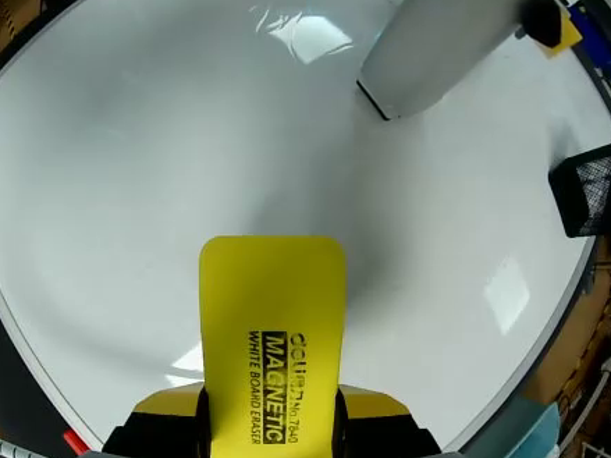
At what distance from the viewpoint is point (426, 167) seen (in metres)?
0.196

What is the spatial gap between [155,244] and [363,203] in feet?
0.437

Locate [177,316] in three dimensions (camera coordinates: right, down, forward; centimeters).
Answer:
(-7.7, 5.2, 15.9)

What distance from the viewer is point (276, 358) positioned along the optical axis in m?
0.084

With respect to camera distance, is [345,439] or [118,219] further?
[118,219]

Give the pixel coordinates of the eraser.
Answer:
[272,338]

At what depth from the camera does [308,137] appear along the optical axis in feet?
0.609

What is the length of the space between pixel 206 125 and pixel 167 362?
0.508ft

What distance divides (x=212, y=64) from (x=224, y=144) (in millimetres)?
70

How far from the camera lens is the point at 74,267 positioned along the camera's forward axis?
0.151 meters

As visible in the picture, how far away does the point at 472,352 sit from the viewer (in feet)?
0.610

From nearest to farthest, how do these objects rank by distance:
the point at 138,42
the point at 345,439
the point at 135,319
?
the point at 345,439
the point at 135,319
the point at 138,42

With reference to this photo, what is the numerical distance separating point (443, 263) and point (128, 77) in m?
0.270

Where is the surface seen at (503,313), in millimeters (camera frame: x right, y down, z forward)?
(165, 63, 194)

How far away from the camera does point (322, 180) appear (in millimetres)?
183

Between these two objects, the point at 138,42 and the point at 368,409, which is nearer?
the point at 368,409

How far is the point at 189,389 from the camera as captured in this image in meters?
0.083

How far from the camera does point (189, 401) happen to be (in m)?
0.074
